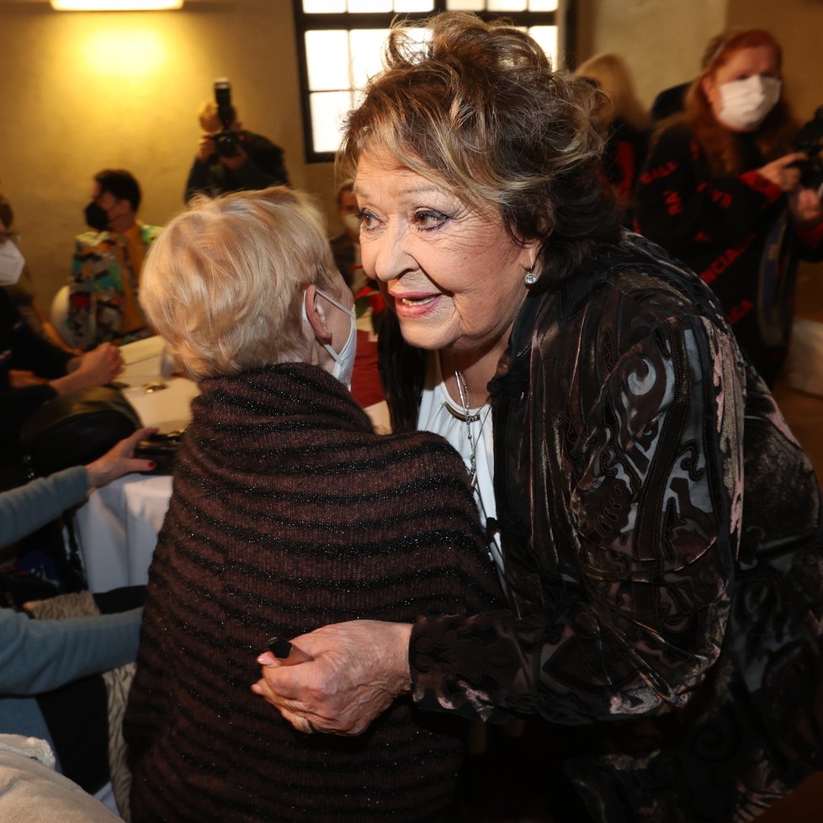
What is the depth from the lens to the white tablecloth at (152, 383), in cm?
290.0
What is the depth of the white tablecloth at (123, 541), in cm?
234.4
